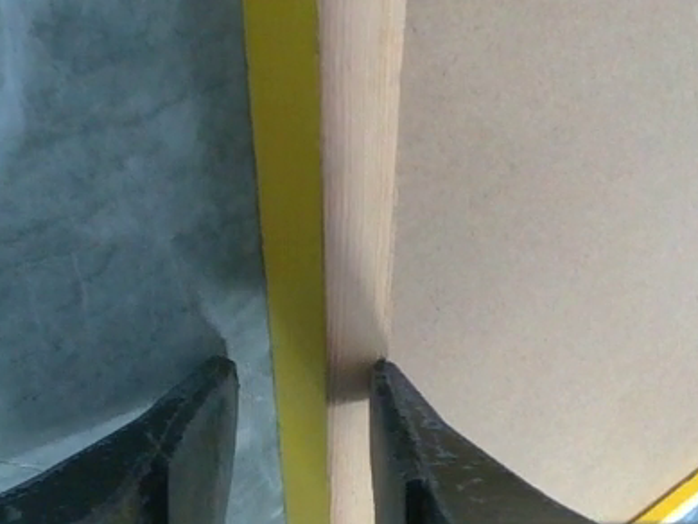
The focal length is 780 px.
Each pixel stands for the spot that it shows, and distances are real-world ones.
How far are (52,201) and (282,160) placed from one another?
1.49 inches

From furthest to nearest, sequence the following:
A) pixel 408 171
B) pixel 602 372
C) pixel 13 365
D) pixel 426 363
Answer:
pixel 602 372 > pixel 426 363 > pixel 408 171 > pixel 13 365

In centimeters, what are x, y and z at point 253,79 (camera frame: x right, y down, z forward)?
(-1.5, -2.9, 12.2)

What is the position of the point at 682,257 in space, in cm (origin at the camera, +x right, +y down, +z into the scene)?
(10.1, -0.1, 23.7)

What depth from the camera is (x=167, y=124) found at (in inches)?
4.61

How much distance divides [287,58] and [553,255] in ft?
0.325

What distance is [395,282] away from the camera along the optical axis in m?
0.162

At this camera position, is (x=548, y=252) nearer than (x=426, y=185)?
No

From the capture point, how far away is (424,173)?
15.0 cm

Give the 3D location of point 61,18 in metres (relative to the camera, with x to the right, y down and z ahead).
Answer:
(-0.037, -0.031, 0.100)

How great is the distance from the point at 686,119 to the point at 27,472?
0.562 ft

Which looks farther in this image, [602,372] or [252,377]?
[602,372]

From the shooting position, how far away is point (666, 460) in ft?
1.101

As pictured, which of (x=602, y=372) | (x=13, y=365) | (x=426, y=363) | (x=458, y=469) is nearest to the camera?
(x=458, y=469)

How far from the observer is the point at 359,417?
0.173 m

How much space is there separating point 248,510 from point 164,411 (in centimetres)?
8.1

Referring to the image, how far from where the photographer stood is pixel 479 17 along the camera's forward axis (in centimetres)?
13.8

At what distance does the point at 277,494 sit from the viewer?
0.186m

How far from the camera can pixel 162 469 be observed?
9.0 centimetres

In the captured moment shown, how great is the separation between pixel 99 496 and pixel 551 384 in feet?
0.564

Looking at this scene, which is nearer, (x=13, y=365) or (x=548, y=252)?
(x=13, y=365)

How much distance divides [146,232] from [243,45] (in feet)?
0.109

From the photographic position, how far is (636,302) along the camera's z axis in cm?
23.3
